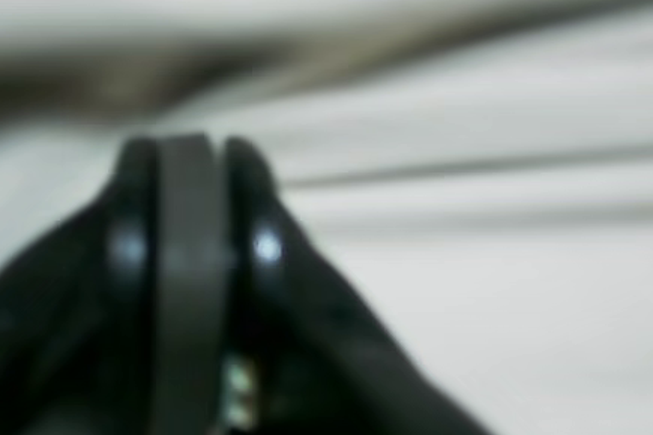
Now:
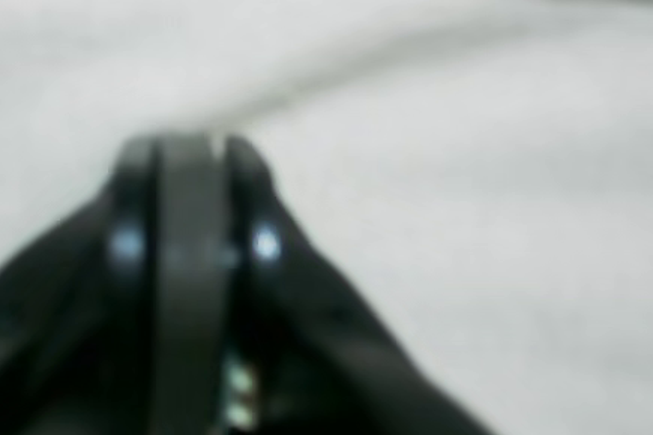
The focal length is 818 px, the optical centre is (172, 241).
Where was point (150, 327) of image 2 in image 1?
on the gripper
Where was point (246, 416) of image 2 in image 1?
on the gripper
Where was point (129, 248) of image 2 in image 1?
on the gripper
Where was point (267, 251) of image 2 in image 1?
on the gripper
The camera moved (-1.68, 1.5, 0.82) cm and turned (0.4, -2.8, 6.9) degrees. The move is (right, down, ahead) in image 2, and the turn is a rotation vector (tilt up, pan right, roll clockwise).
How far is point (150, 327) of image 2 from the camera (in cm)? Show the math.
Match in image 1: it moves with the camera, so can't triangulate
Estimated depth: about 9.6 cm
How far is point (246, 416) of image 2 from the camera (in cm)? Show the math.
Match in image 1: it moves with the camera, so can't triangulate
Estimated depth: about 10.0 cm
